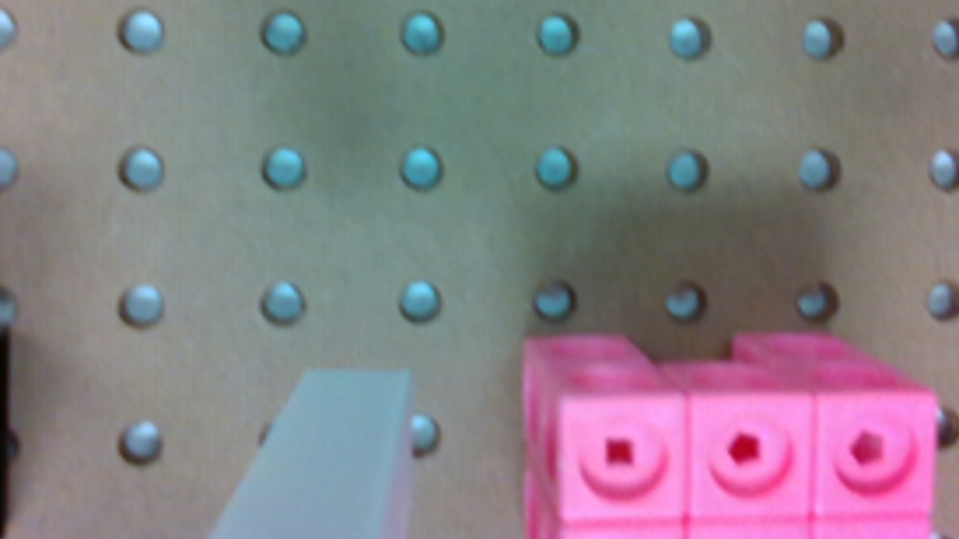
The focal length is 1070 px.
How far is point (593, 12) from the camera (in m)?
0.20
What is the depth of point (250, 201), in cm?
19.7
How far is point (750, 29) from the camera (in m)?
0.20
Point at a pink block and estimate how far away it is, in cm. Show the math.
Location: (750, 414)
Endpoints: (691, 441), (813, 441)
Span in pixels = 813 - 691 = 122 px
Real span ≈ 1.9 cm
Depth = focal length * real span / span in pixels = 1070 * 1.9 / 122 = 16.7 cm
